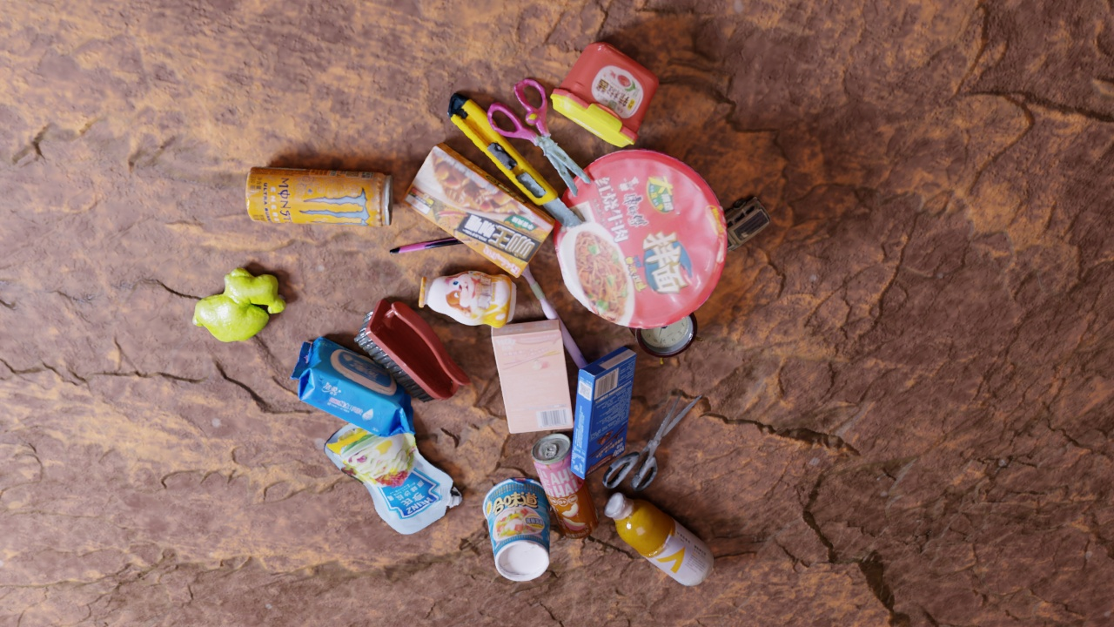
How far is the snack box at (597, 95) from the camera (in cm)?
81.8
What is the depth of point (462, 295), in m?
0.887
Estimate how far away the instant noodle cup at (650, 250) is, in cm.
87.5
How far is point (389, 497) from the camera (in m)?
1.030
